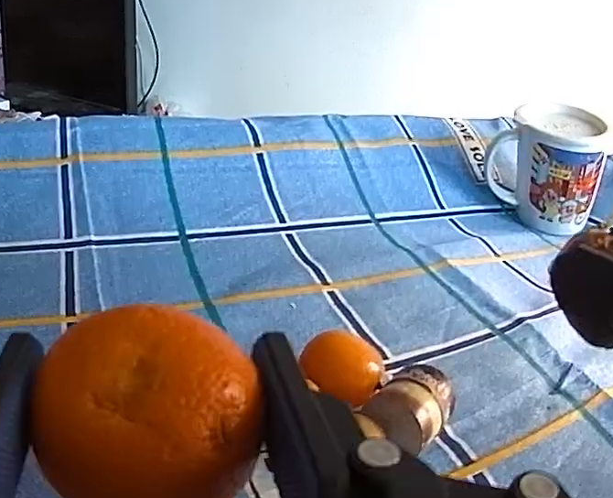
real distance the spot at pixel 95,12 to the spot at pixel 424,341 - 159 centimeters.
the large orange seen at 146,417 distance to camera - 9 centimeters.
